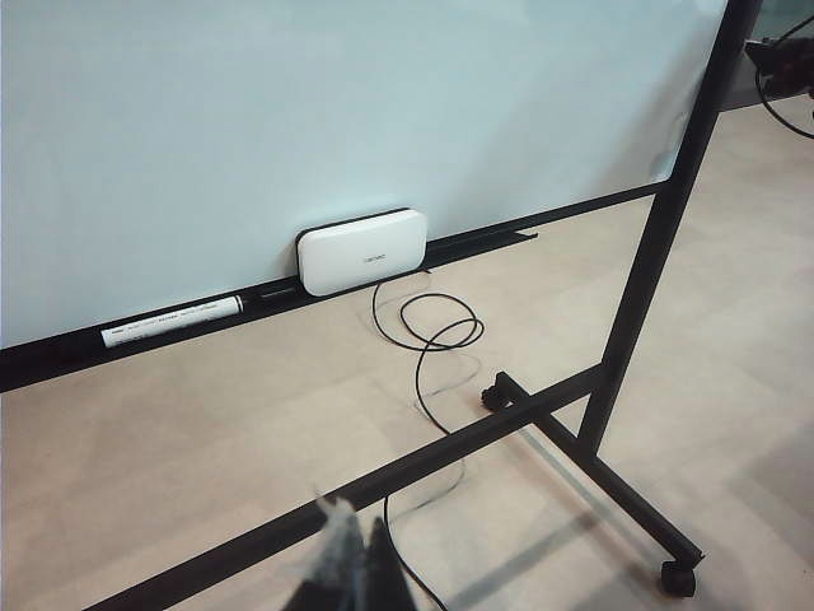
Which way to the whiteboard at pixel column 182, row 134 from the tool tip, left or right?
Left.
Along the approach axis only, how far from the fingertips to the whiteboard?
About 360 millimetres.
